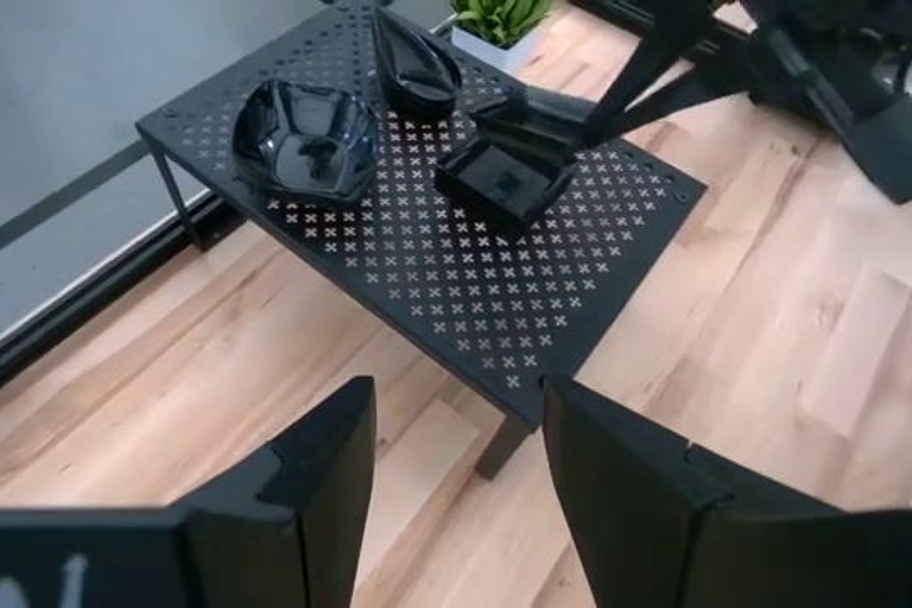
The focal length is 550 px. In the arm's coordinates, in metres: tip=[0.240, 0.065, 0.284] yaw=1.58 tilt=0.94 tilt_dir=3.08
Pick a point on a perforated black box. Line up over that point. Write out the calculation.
Perforated black box: pixel (428, 254)
Where the gripper would land: (387, 590)
Error right in the picture ≈ 0.011 m
Error up in the picture ≈ 0.161 m
Picture right, in the arm's axes = (cos(yaw), sin(yaw)) = (cos(1.58), sin(1.58)) = (-0.009, 1.000)
Picture up, in the arm's axes = (-sin(yaw), cos(yaw)) = (-1.000, -0.009)
Move = error right * picture right + error up * picture up = 0.011 * (-0.009, 1.000) + 0.161 * (-1.000, -0.009) = (-0.161, 0.010) m
New position = tip + move = (0.240, 0.065) + (-0.161, 0.010) = (0.079, 0.075) m
Length of the move = sqrt((-0.161)^2 + 0.010^2) = 0.161 m
Lined up before moving (within 0.02 m)? 0.161 >= 0.02, so no
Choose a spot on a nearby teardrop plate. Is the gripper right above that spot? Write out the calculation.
Nearby teardrop plate: pixel (416, 63)
Where the gripper would land: (387, 590)
Error right in the picture ≈ 0.001 m
Error up in the picture ≈ 0.297 m
Picture right, in the arm's axes = (cos(yaw), sin(yaw)) = (cos(1.58), sin(1.58)) = (-0.009, 1.000)
Picture up, in the arm's axes = (-sin(yaw), cos(yaw)) = (-1.000, -0.009)
Move = error right * picture right + error up * picture up = 0.001 * (-0.009, 1.000) + 0.297 * (-1.000, -0.009) = (-0.297, -0.002) m
New position = tip + move = (0.240, 0.065) + (-0.297, -0.002) = (-0.057, 0.063) m
Length of the move = sqrt((-0.297)^2 + (-0.002)^2) = 0.297 m
Lined up (within 0.02 m)? 0.297 >= 0.02, so no
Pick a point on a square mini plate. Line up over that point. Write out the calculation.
Square mini plate: pixel (505, 173)
Where the gripper would land: (387, 590)
Error right in the picture ≈ 0.055 m
Error up in the picture ≈ 0.203 m
Picture right, in the arm's axes = (cos(yaw), sin(yaw)) = (cos(1.58), sin(1.58)) = (-0.009, 1.000)
Picture up, in the arm's axes = (-sin(yaw), cos(yaw)) = (-1.000, -0.009)
Move = error right * picture right + error up * picture up = 0.055 * (-0.009, 1.000) + 0.203 * (-1.000, -0.009) = (-0.203, 0.053) m
New position = tip + move = (0.240, 0.065) + (-0.203, 0.053) = (0.037, 0.118) m
Length of the move = sqrt((-0.203)^2 + 0.053^2) = 0.210 m
Lined up before moving (within 0.02 m)? 0.210 >= 0.02, so no
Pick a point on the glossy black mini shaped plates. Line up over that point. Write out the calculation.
Glossy black mini shaped plates: pixel (304, 139)
Where the gripper would land: (387, 590)
Error right in the picture ≈ -0.067 m
Error up in the picture ≈ 0.230 m
Picture right, in the arm's axes = (cos(yaw), sin(yaw)) = (cos(1.58), sin(1.58)) = (-0.009, 1.000)
Picture up, in the arm's axes = (-sin(yaw), cos(yaw)) = (-1.000, -0.009)
Move = error right * picture right + error up * picture up = -0.067 * (-0.009, 1.000) + 0.230 * (-1.000, -0.009) = (-0.229, -0.069) m
New position = tip + move = (0.240, 0.065) + (-0.229, -0.069) = (0.011, -0.004) m
Length of the move = sqrt((-0.229)^2 + (-0.069)^2) = 0.239 m
Lined up before moving (within 0.02 m)? 0.239 >= 0.02, so no
